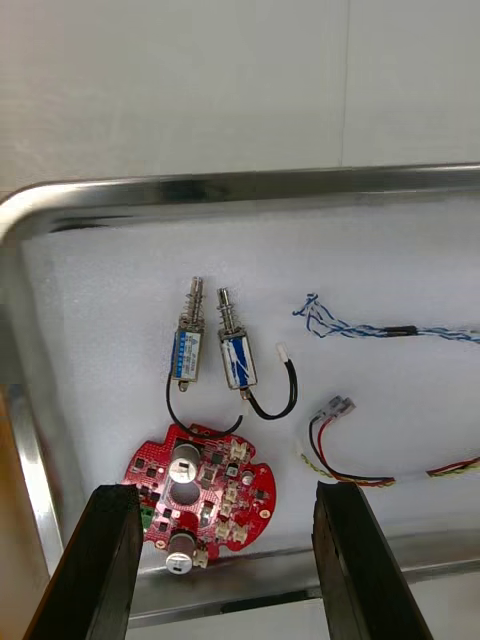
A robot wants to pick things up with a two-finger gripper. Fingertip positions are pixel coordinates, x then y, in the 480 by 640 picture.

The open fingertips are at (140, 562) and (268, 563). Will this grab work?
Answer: No

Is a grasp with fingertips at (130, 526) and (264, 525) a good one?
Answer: No

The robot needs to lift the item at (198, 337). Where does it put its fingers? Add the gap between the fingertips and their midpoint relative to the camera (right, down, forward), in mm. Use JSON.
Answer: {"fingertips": [[148, 462], [287, 492]], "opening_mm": 88, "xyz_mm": [-6, 100, 233]}

